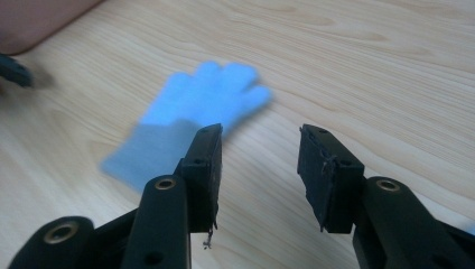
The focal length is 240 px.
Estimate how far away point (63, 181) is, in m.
0.18
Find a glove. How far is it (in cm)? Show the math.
Position in the image: (196, 103)
Endpoints: (102, 171), (255, 69)
Span in pixels = √((255 − 102)² + (171 − 69)²) = 184 px
Actual span ≈ 13.6 cm
Depth = focal length × actual span ÷ span in pixels = 240 × 13.6 ÷ 184 = 17.7 cm
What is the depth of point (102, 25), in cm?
27.5
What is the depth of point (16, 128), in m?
0.21
